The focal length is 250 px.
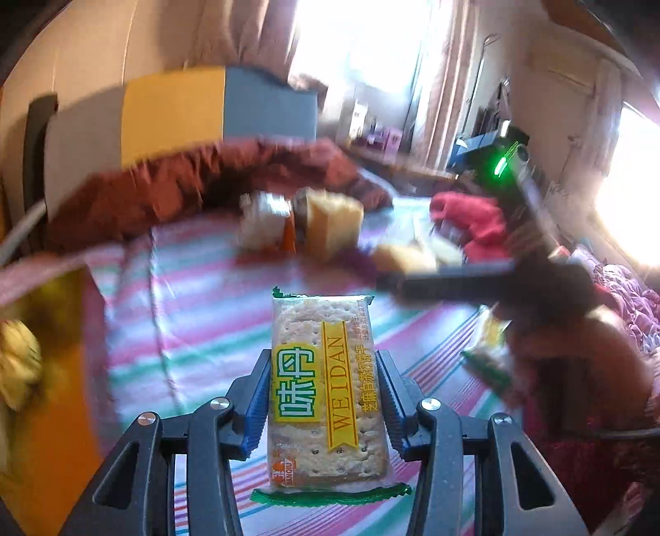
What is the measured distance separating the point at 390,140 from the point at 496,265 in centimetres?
137.2

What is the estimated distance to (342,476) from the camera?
74 millimetres

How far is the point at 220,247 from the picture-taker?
0.31m

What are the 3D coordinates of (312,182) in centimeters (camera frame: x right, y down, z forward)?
(-2.2, -18.0, 40.7)

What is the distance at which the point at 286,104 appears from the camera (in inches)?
30.34

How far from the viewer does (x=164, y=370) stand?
165 mm

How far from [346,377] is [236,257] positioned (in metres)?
0.24

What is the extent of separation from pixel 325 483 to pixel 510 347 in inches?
5.86

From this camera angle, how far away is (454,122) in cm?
120.2

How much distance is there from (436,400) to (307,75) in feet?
3.57

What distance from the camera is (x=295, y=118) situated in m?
0.82

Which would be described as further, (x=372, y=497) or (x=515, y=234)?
(x=515, y=234)

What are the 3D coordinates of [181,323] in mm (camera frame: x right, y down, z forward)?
(-131, 33, 205)

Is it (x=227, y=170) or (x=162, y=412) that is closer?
(x=162, y=412)

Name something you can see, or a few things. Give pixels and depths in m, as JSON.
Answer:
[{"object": "sponge block", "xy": [334, 224], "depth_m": 0.288}, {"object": "cracker packet", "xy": [324, 391], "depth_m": 0.095}, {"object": "striped bedsheet", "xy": [198, 313], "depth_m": 0.220}, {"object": "dark red jacket", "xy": [198, 185], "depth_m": 0.335}, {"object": "red cloth", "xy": [470, 218], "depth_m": 0.428}]

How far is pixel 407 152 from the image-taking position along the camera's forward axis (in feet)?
4.53

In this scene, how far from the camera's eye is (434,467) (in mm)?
48

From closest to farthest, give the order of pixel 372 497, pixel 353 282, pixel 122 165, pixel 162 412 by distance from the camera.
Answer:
pixel 372 497, pixel 162 412, pixel 353 282, pixel 122 165
